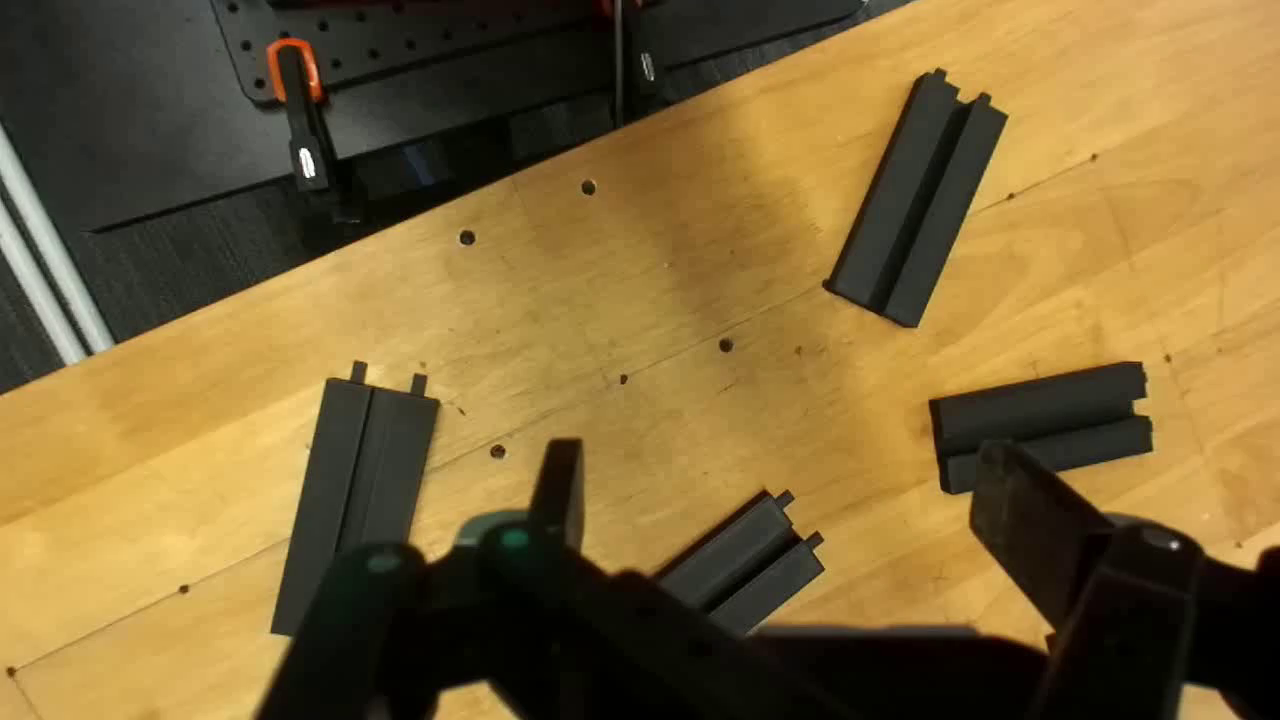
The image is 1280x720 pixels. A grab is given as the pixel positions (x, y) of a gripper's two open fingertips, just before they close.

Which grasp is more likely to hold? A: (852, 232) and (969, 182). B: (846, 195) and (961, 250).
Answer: B

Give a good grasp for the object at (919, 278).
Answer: [[858, 170], [969, 226]]

